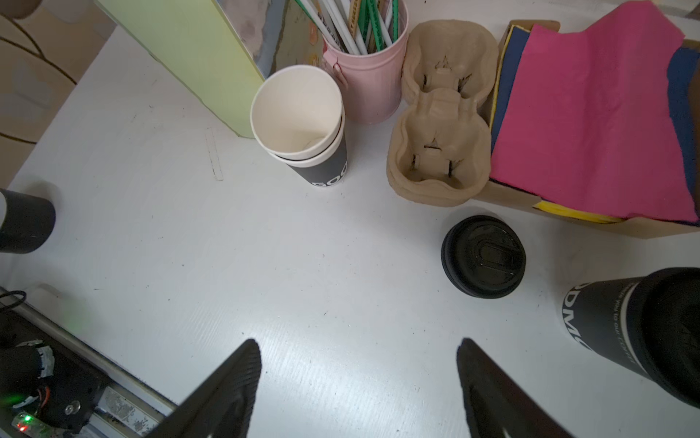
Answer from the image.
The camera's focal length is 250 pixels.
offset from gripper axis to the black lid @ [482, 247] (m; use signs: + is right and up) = (0.145, -0.066)
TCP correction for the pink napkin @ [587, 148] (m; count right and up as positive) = (0.260, 0.029)
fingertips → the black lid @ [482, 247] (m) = 0.235
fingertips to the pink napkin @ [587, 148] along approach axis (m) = 0.217
